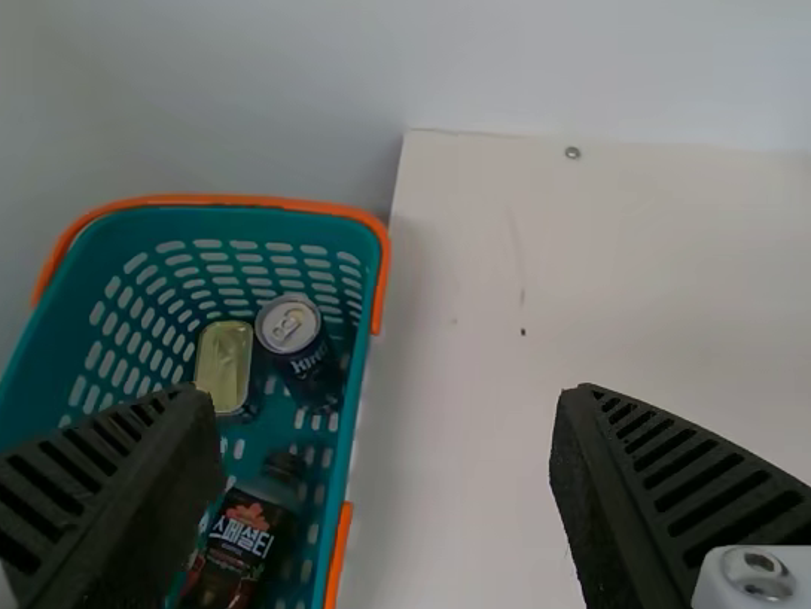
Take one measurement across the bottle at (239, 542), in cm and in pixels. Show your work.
Actual span ≈ 6.6 cm
Edge pixels: (212, 529), (280, 563)
Span in pixels = √((280 − 212)² + (563 − 529)²) = 76 px
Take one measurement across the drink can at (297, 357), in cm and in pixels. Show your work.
Actual span ≈ 5.0 cm
Edge pixels: (279, 368), (330, 338)
Span in pixels = √((330 − 279)² + (368 − 338)²) = 59 px
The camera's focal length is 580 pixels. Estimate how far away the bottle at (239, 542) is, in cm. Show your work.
Depth = focal length × actual span ÷ span in pixels = 580 × 6.6 ÷ 76 = 50.4 cm
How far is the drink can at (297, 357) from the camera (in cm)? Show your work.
Depth = focal length × actual span ÷ span in pixels = 580 × 5.0 ÷ 59 = 49.2 cm
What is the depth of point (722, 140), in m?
0.566
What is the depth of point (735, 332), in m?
0.485
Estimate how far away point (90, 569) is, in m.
0.072
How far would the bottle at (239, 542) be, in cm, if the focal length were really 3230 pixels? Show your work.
Depth = focal length × actual span ÷ span in pixels = 3230 × 6.6 ÷ 76 = 280.5 cm
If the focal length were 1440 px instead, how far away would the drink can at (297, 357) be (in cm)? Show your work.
Depth = focal length × actual span ÷ span in pixels = 1440 × 5.0 ÷ 59 = 122.0 cm
